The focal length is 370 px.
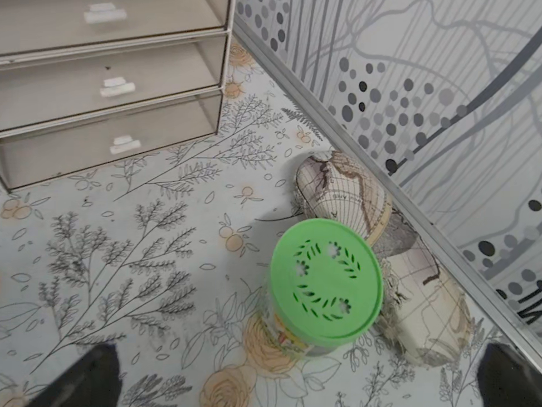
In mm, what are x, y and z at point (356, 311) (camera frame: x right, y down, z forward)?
(49, 55, 217)

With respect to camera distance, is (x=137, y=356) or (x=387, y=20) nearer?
(x=137, y=356)

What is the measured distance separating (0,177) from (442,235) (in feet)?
1.233

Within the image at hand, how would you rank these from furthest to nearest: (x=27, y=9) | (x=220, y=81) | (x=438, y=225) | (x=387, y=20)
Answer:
(x=438, y=225) > (x=387, y=20) > (x=220, y=81) > (x=27, y=9)

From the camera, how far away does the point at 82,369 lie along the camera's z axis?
9.1cm

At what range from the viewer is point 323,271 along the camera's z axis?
0.225 meters

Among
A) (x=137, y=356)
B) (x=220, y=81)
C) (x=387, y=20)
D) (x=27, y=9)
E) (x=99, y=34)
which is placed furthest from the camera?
(x=387, y=20)

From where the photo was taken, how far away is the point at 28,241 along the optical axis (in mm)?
254

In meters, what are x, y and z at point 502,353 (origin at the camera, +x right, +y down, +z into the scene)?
(0.054, 0.032, 0.089)

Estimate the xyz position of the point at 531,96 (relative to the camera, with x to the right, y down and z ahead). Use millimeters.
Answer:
(199, -76, 264)

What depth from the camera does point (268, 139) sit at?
0.334 meters

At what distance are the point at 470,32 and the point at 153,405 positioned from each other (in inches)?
12.82

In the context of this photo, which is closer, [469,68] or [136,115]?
[136,115]

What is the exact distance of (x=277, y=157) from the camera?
12.78 inches

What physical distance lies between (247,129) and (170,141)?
0.230 feet

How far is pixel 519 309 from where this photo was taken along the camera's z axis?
0.351 m

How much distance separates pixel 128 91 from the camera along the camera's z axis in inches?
9.29

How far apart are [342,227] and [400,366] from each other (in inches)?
3.80

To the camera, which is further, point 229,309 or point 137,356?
point 229,309

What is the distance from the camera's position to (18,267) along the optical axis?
24.5 cm

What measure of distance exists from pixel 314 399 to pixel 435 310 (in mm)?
90

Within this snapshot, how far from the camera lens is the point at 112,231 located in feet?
0.876

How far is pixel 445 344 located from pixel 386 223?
0.255ft
